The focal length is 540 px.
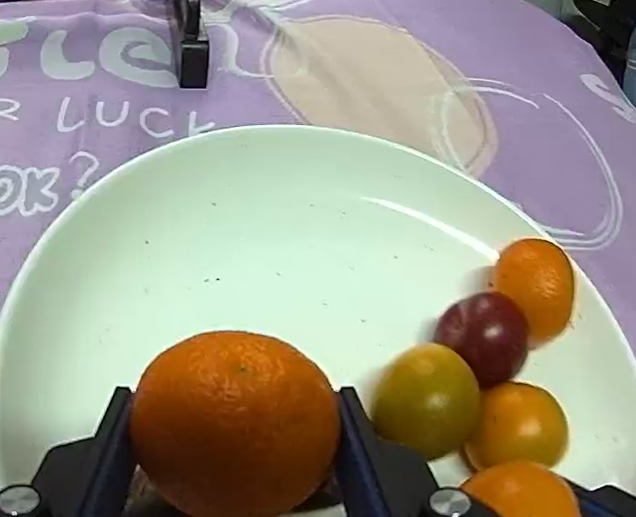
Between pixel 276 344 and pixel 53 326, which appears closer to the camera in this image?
pixel 276 344

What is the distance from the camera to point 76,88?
0.263 meters

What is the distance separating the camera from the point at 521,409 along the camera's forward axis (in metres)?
0.173

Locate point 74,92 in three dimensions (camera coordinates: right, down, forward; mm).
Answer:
(-128, -90, 260)

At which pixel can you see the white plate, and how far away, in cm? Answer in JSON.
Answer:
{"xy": [233, 232], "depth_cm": 22.5}

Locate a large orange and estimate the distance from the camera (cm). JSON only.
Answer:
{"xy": [235, 427], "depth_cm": 9.4}

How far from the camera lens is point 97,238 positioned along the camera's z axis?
7.21 inches

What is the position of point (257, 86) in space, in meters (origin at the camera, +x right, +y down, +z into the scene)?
(-0.034, -0.104, 0.315)

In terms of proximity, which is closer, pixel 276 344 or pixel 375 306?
pixel 276 344

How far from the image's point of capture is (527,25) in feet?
1.588

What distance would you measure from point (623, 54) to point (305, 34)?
907mm

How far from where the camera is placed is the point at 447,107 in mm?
332

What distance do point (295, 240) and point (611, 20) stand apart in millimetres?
1098

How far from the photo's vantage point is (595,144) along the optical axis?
14.52 inches

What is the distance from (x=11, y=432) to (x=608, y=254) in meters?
0.316

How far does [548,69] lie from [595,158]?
0.115 metres

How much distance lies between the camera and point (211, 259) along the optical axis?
0.216m

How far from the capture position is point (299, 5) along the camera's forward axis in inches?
15.01

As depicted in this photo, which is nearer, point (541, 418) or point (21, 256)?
point (541, 418)
